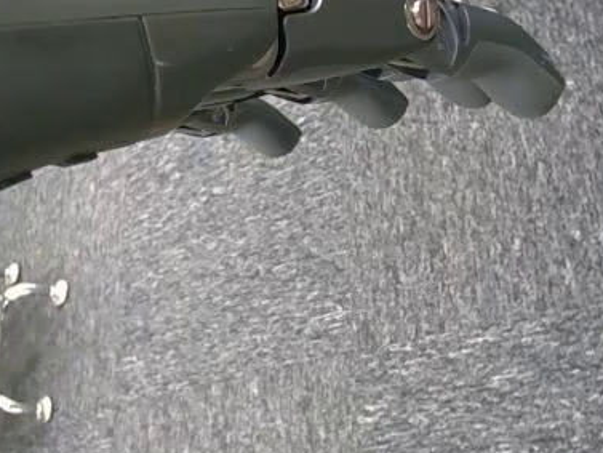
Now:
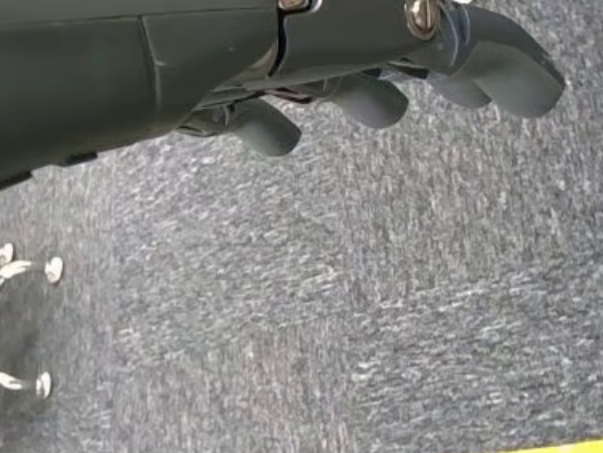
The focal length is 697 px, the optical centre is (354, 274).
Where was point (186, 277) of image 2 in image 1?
[192, 308]
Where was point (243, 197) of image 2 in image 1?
[253, 230]
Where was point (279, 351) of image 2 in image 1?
[284, 388]
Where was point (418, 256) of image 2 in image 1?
[428, 300]
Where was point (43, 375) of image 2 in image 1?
[44, 399]
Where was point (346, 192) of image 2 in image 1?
[357, 230]
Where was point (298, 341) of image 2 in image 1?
[304, 379]
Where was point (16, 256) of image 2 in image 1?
[21, 277]
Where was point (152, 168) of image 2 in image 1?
[161, 195]
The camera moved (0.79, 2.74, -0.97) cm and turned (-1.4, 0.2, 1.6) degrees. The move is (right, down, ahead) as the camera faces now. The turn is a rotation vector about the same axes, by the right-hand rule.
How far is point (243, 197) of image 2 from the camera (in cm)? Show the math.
In image 1: (253, 230)
Lens distortion: small
With the camera's turn undone = (253, 230) rotated by (1.4, -0.2, -1.6) degrees = (249, 216)
Shift in y = 216 - 197 = 19 px
Pixels from centre = 216 - 274 = -58 px
Depth = (focal length × move down - pixels from centre × move ahead) / shift = (697 × 2.74 - (-58) × (-0.97)) / 19 = (1909.78 - 56.26) / 19 = 1853.52 / 19 = 97.6 cm
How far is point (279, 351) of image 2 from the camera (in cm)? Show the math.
In image 1: (284, 388)
Lens distortion: small
With the camera's turn undone = (284, 388) rotated by (1.4, -0.2, -1.6) degrees = (285, 373)
Shift in y = 373 - 351 = 22 px
Pixels from centre = 373 - 274 = 99 px
Depth = (focal length × move down - pixels from centre × move ahead) / shift = (697 × 2.74 - 99 × (-0.97)) / 22 = (1909.78 - (-96.03)) / 22 = 2005.81 / 22 = 91.2 cm
